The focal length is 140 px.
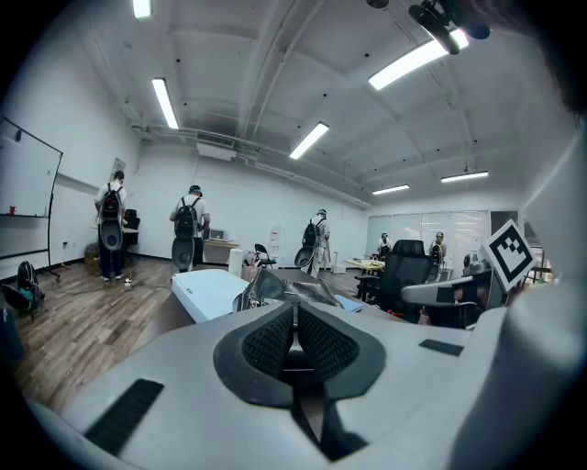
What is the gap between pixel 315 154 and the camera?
13.187ft

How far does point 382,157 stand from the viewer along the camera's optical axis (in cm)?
350.9

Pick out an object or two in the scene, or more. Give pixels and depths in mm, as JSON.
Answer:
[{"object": "backpack", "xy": [275, 293], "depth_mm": 323}]

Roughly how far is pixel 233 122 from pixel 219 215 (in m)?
2.37

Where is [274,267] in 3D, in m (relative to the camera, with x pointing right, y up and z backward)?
(-0.604, -1.004, -4.067)

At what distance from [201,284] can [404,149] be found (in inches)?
192.29

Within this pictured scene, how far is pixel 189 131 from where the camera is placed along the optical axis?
7.854ft

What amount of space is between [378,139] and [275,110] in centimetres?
262.7

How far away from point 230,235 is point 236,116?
2946 mm

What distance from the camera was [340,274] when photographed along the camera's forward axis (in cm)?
457.8

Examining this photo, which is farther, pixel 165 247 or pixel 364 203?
pixel 364 203

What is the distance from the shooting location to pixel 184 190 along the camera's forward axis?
2981 millimetres

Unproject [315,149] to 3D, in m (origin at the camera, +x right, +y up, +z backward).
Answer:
(0.632, 2.548, -3.738)

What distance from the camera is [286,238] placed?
420.1 cm

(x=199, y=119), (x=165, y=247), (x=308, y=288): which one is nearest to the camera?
(x=308, y=288)

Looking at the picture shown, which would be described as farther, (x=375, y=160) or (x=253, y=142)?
(x=375, y=160)

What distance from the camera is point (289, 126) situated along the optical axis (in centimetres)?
288.9

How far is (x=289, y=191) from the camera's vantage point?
4.23m
